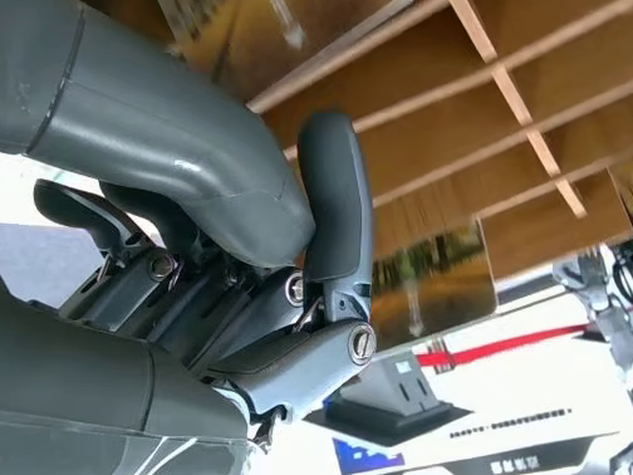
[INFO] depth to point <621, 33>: 0.147 m
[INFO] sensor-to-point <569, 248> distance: 0.193 m
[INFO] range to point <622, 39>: 0.147 m
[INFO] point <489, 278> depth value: 0.175 m
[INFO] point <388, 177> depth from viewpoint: 0.183 m
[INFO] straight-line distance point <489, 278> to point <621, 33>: 0.080 m
